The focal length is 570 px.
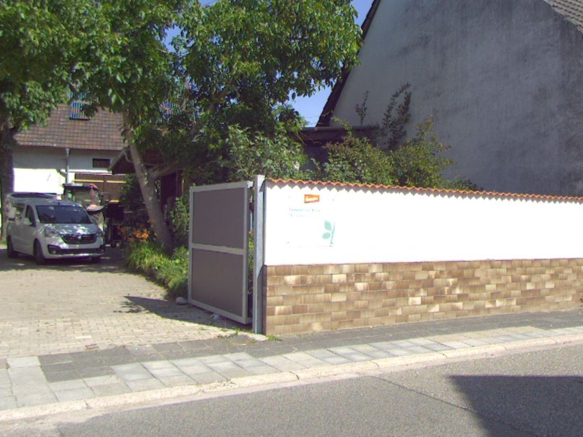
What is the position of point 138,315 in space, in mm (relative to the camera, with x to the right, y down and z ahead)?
(-2114, 1294, 7936)

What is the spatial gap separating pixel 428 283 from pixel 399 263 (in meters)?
0.69

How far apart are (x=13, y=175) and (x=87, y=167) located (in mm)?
3774

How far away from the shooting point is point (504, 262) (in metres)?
9.52

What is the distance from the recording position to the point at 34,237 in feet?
50.3

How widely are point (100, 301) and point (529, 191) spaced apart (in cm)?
857

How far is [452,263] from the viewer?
8.91 metres

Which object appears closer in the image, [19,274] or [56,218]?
[19,274]

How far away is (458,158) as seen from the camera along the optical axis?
13610 mm

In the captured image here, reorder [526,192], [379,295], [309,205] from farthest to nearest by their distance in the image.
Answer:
[526,192] > [379,295] > [309,205]

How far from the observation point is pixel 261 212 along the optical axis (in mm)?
7311

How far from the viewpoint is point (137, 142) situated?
15.0 metres

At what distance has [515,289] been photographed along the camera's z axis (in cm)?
963

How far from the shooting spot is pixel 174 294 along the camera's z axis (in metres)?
9.18

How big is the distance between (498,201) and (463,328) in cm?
260

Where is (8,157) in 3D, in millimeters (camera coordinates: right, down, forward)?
(-12522, -2592, 25352)

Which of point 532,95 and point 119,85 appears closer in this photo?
point 532,95

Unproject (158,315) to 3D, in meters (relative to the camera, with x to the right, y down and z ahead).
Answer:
(-1.85, 1.29, 7.95)

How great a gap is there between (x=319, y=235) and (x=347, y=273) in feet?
2.14

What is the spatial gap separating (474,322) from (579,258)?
352 cm

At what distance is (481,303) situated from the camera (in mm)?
9253

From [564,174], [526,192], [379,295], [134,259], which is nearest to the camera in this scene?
[379,295]

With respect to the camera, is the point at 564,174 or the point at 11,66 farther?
the point at 11,66
